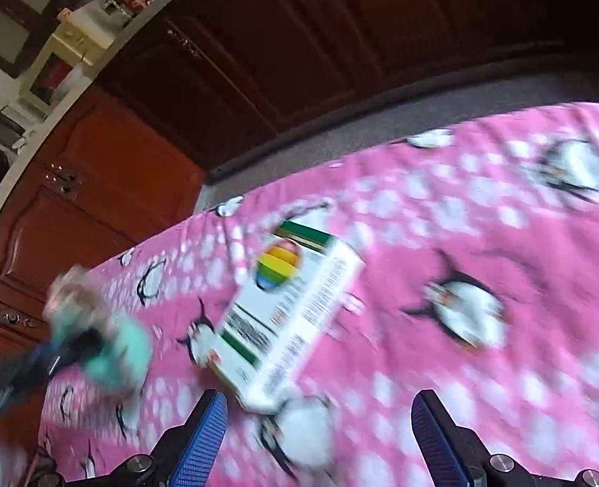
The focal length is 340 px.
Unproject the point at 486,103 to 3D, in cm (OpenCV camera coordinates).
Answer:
(59.0, -49.1, 91.6)

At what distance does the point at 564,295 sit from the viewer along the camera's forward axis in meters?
0.124

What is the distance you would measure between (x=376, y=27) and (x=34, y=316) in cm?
127.7

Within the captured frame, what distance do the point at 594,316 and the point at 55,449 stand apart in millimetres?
596

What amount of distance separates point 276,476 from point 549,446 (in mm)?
146

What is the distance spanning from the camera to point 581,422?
3.54 inches

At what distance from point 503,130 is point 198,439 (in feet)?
0.795

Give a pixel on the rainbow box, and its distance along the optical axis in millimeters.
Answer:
[290,311], 176 millimeters

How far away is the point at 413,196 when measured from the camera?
0.674ft

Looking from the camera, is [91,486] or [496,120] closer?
[91,486]

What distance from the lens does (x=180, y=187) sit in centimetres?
131.3

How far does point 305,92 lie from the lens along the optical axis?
43.78 inches

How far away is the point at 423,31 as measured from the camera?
865 mm

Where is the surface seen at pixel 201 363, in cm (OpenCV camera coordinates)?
(-7.5, 8.8, 23.5)

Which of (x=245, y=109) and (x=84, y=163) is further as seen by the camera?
(x=245, y=109)

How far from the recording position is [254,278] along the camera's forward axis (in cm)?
20.3

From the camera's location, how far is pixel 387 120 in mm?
1100

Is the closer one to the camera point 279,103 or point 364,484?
point 364,484
